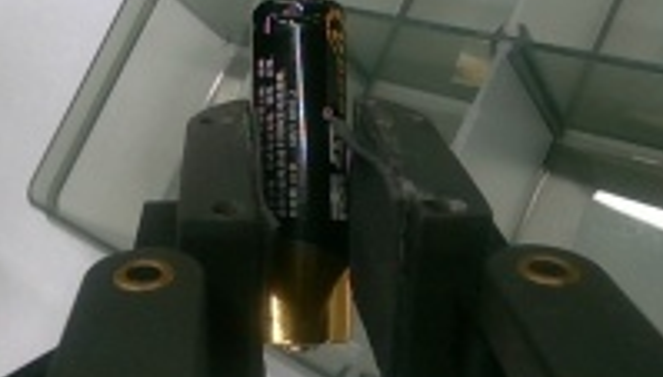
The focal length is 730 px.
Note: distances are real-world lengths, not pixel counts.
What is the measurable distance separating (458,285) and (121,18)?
130mm

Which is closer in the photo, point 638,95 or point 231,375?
point 231,375

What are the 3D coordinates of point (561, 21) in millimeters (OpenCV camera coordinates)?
(42, -31, 139)

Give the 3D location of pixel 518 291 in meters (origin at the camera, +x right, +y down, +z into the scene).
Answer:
(0.017, 0.010, 0.071)

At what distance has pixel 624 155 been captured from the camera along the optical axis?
150mm

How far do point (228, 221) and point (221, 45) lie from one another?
0.142 meters

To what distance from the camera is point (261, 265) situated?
76 mm

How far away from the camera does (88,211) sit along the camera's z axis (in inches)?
7.05

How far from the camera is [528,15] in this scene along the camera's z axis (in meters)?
0.126

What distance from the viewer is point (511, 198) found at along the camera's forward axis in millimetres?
147

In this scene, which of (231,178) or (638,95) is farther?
(638,95)

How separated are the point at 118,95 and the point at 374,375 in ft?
0.344

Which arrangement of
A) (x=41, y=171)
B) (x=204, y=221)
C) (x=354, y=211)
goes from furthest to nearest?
(x=41, y=171)
(x=354, y=211)
(x=204, y=221)

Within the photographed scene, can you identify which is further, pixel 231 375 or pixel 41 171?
pixel 41 171

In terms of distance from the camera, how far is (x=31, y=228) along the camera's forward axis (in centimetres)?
22.7

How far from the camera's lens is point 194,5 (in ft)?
0.599

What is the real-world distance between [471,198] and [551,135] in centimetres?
8.2

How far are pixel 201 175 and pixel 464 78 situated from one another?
8.3 centimetres

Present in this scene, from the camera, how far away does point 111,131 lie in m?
0.179

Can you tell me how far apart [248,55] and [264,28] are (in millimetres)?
110

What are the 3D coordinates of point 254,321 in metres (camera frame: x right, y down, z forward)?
(-0.008, 0.014, 0.076)

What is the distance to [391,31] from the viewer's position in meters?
0.142

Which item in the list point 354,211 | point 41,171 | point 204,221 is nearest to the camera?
point 204,221
